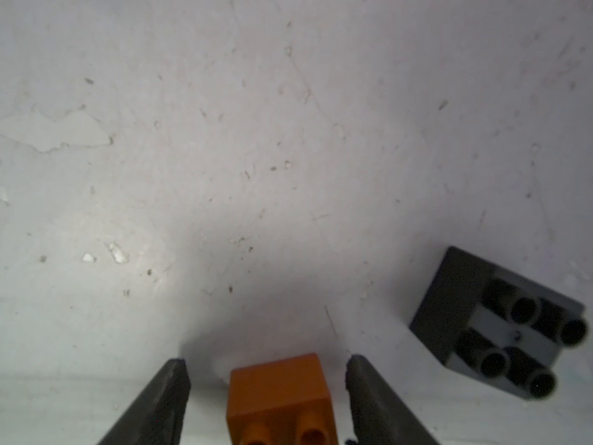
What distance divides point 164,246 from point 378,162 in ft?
0.243

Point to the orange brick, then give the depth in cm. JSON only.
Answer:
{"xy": [280, 400], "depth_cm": 8.6}

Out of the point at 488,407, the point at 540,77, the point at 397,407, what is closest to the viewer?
the point at 397,407

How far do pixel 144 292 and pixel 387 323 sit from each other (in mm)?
85

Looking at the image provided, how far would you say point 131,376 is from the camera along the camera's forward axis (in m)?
0.094

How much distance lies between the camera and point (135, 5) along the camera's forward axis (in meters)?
0.074

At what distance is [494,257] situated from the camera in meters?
0.107

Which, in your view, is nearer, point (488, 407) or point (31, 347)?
point (31, 347)

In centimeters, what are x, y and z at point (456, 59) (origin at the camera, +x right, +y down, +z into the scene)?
(4.9, -4.7, 9.2)

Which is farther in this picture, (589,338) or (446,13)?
(589,338)

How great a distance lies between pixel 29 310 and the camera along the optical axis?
0.084 m

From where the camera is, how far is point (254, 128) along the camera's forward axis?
8.5 cm

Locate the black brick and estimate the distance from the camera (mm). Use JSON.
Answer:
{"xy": [491, 323], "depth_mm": 88}

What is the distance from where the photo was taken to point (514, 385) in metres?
0.091

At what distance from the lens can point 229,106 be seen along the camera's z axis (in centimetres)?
8.3

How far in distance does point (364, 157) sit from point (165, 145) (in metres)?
0.063

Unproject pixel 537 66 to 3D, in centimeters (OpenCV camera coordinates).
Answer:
(7.5, -4.6, 9.6)

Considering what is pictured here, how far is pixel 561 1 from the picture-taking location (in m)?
0.093

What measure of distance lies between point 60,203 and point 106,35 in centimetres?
5.0
